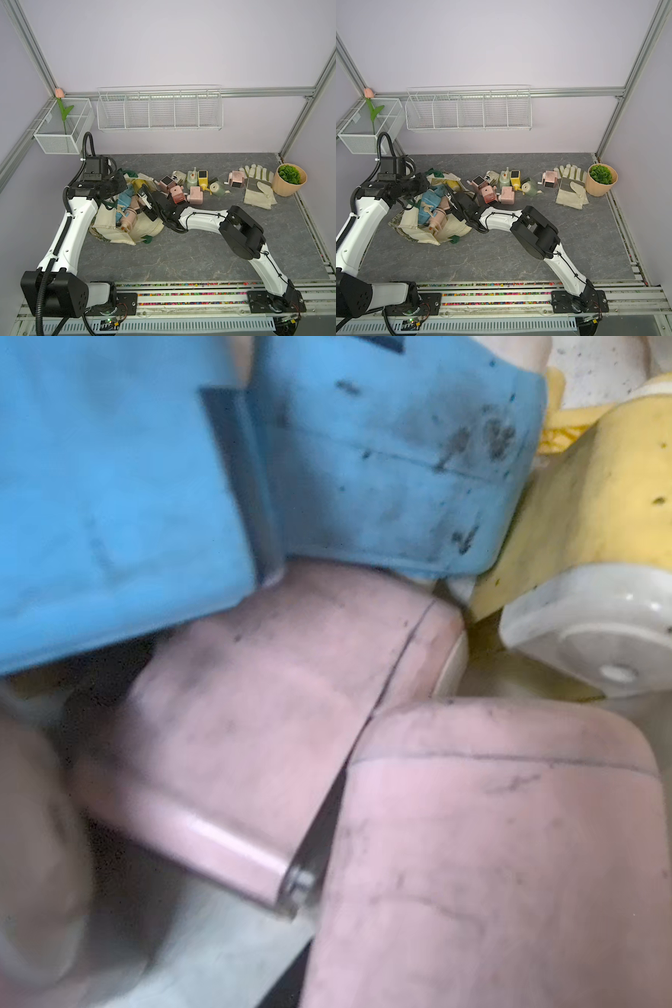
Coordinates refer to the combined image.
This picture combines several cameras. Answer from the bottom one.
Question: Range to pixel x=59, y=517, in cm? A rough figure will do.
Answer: 8 cm.

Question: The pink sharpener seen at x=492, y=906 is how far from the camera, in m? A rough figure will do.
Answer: 0.06 m.

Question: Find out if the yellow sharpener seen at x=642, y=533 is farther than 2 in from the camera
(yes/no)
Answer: Yes.

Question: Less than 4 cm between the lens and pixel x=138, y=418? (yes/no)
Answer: No.

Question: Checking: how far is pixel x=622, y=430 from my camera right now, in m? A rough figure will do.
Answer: 0.11 m.

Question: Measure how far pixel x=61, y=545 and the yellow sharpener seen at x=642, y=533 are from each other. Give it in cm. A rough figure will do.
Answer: 10 cm.

